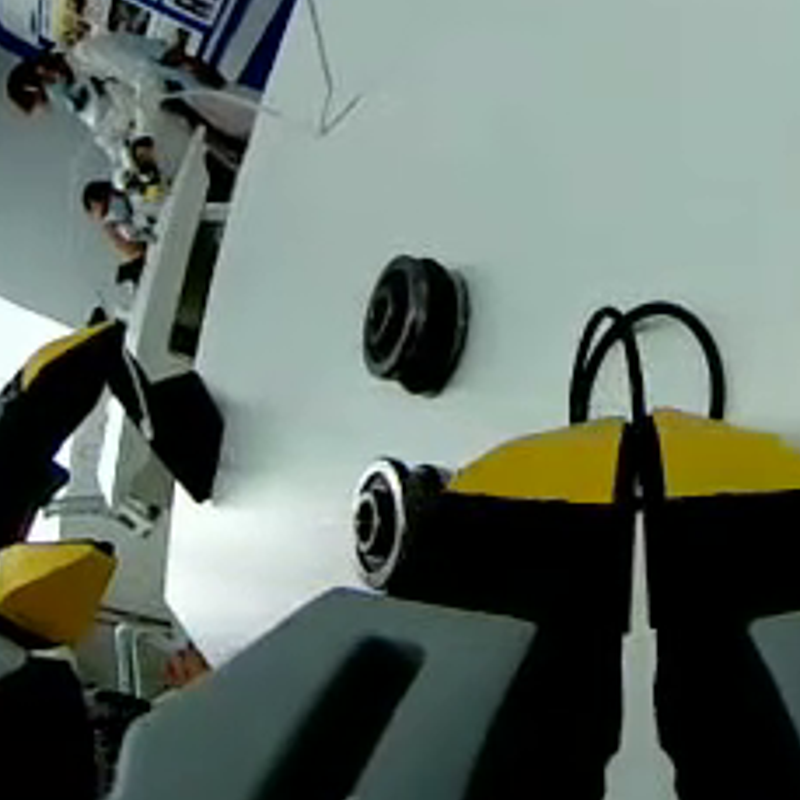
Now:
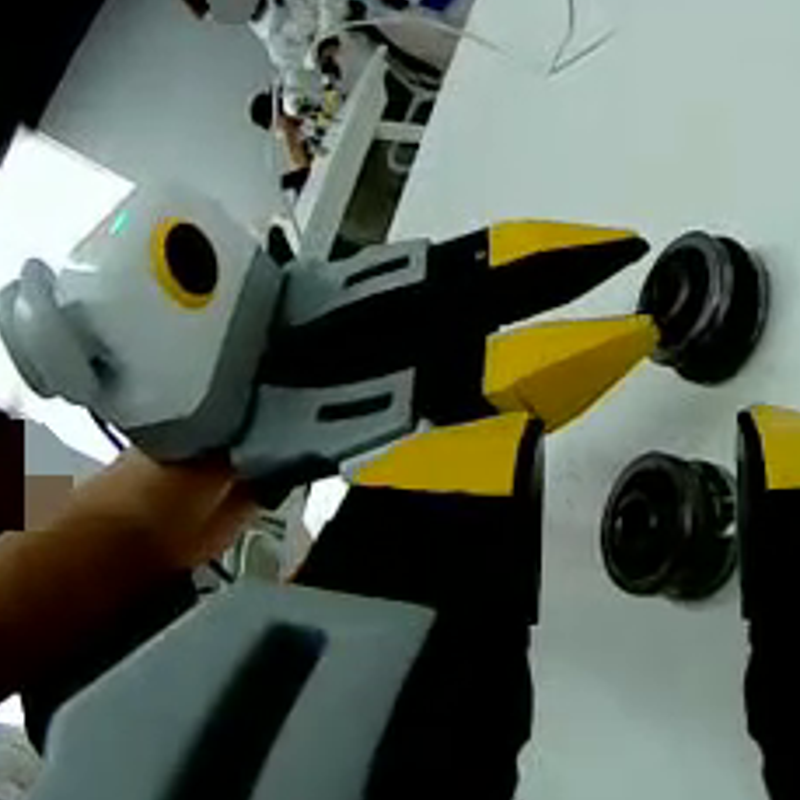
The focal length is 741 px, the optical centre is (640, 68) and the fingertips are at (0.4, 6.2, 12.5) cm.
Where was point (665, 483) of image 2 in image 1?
[386, 485]
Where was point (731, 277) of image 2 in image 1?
[427, 293]
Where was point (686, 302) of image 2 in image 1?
[391, 318]
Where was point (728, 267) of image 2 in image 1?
[424, 283]
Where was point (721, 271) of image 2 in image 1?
[417, 288]
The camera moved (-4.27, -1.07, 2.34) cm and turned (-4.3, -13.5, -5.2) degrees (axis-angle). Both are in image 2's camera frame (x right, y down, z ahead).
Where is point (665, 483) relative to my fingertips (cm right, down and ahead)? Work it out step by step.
Same point in image 1: (386, 485)
Lens distortion: too large to triangulate
Depth by eye: about 16.9 cm
Right of the camera: about 0.6 cm
Down from the camera: about 10.7 cm
Offset = (right, down, depth) - fingertips = (0.6, 10.7, 16.9) - (0.4, 6.2, 12.5) = (0.2, 4.5, 4.4) cm
Between the fingers? no
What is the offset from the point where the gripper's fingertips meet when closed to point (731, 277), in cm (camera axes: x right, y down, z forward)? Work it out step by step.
Same point in image 1: (427, 293)
Lens distortion: too large to triangulate
Depth by eye: about 19.6 cm
Right of the camera: about 2.5 cm
Down from the camera: about 5.7 cm
Offset = (right, down, depth) - fingertips = (2.5, 5.7, 19.6) - (0.4, 6.2, 12.5) = (2.1, -0.5, 7.1) cm
Between the fingers? no
